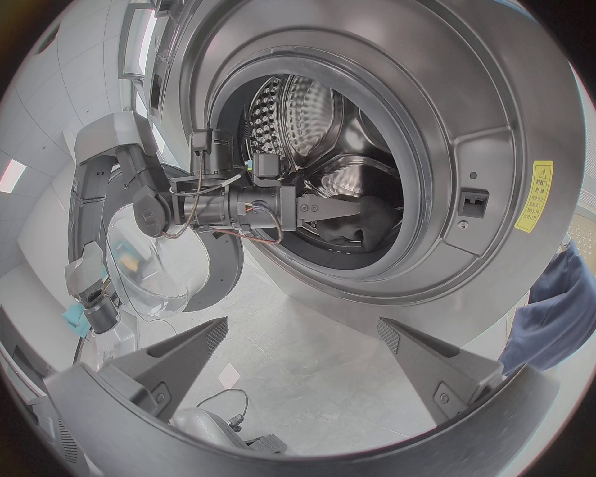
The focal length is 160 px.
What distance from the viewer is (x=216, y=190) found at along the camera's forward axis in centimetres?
17.6

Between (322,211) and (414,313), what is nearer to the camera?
(322,211)

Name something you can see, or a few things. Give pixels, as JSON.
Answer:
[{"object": "black garment", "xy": [366, 223]}]

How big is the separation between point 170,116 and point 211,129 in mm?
190

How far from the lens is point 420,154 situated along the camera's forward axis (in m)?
0.085

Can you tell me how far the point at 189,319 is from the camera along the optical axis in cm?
78.1

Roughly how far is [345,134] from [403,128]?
32.3 cm

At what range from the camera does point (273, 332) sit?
0.556 m

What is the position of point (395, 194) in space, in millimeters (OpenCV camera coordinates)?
(272, -121, 402)

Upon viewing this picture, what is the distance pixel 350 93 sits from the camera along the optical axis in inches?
3.18

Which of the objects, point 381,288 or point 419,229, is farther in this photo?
point 381,288

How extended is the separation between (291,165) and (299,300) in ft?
1.605

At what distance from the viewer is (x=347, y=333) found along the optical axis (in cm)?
45.5

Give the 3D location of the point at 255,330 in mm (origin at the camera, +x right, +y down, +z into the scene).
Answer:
(-175, 381, 590)

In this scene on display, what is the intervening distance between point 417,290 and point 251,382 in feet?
1.952

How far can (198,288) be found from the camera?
0.389m

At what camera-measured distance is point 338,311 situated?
15.87 inches
